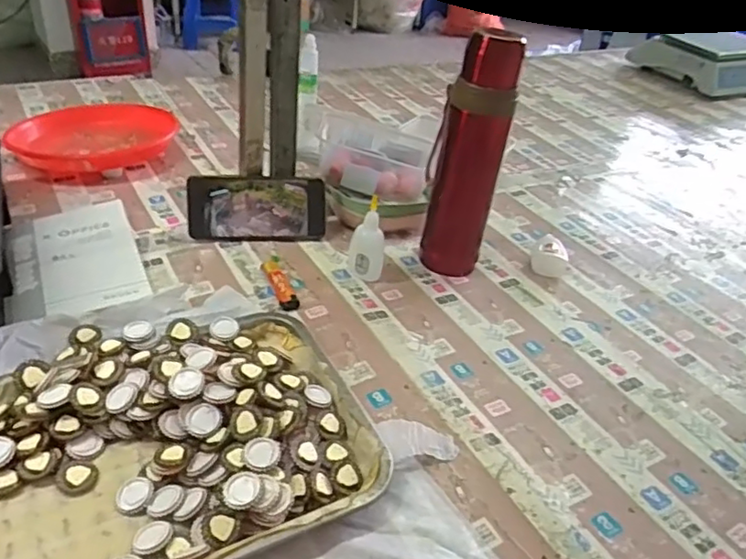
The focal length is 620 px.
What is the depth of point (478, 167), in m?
0.67
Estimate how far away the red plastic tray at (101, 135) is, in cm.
90.9
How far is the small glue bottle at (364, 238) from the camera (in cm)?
70.3
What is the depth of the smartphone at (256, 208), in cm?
75.7
